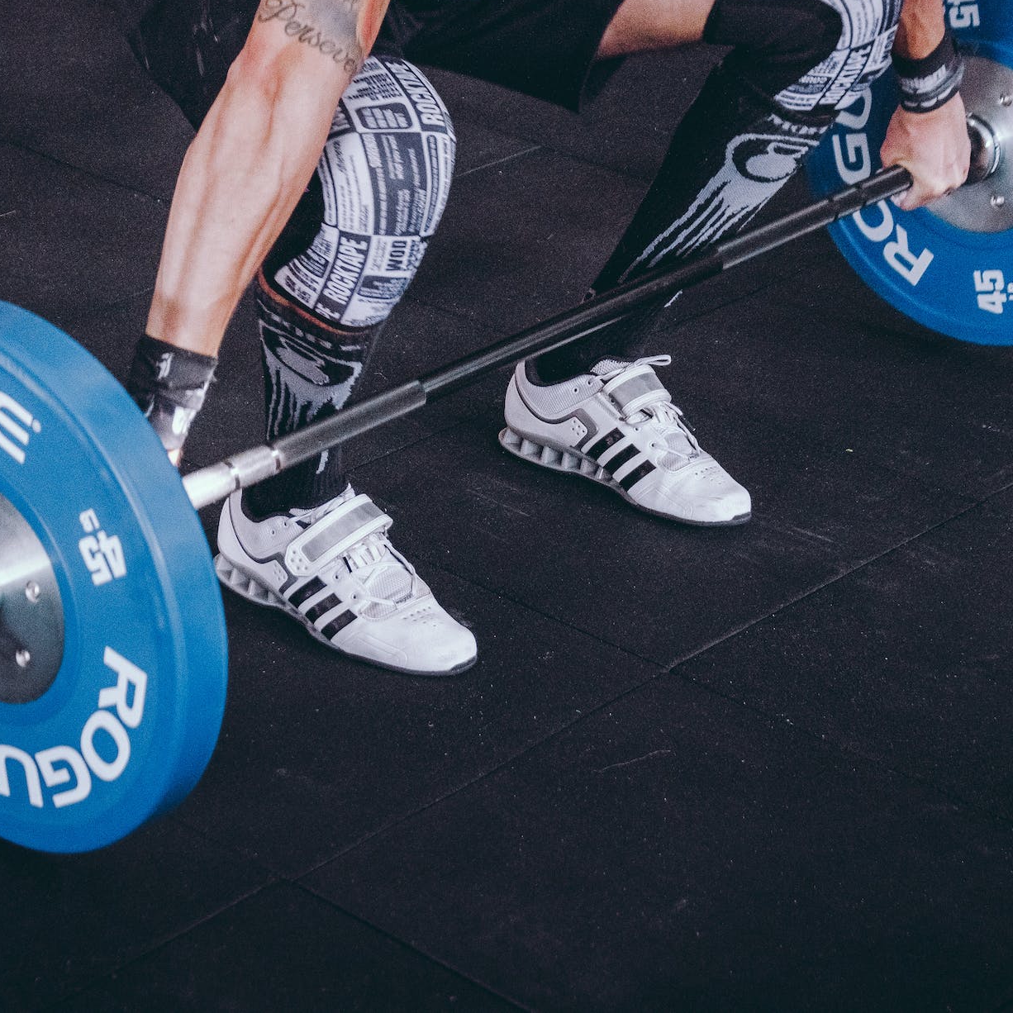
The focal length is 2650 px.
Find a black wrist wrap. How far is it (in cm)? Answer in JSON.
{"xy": [168, 387], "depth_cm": 191.6}
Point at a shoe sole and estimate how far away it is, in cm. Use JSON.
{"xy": [278, 603], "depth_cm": 232.0}
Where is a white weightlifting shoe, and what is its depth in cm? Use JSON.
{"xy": [344, 584], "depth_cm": 226.3}
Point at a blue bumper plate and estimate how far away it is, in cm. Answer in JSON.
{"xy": [86, 535], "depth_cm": 181.3}
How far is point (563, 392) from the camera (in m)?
2.515
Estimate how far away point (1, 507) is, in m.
1.869
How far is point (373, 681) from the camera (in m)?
2.239
